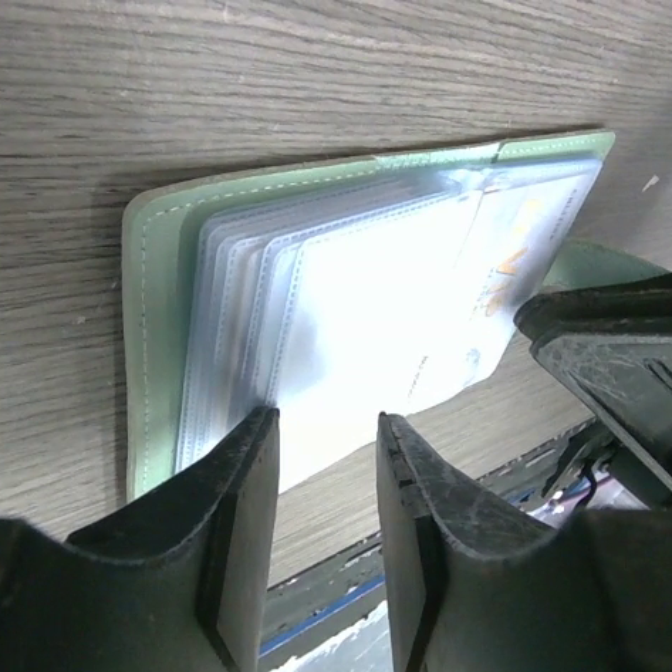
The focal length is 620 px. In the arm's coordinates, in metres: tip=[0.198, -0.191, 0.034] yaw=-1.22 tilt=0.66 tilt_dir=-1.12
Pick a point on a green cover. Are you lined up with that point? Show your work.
Green cover: pixel (168, 213)
Going straight down, the gripper lands at: (295, 388)
Offset right in the image ~ -0.019 m
Offset up in the image ~ 0.056 m
Image right, in the arm's axes = (cos(yaw), sin(yaw)) = (cos(-1.22), sin(-1.22)) = (0.344, -0.939)
Image up, in the arm's axes = (-sin(yaw), cos(yaw)) = (0.939, 0.344)
Move = offset right * image right + offset up * image up = -0.019 * (0.344, -0.939) + 0.056 * (0.939, 0.344) = (0.046, 0.037) m
Goal = tip + move = (0.198, -0.191) + (0.046, 0.037) = (0.244, -0.154) m
Length of the move = sqrt(0.046**2 + 0.037**2) = 0.059 m
Lined up (within 0.02 m)? 0.059 >= 0.02, so no
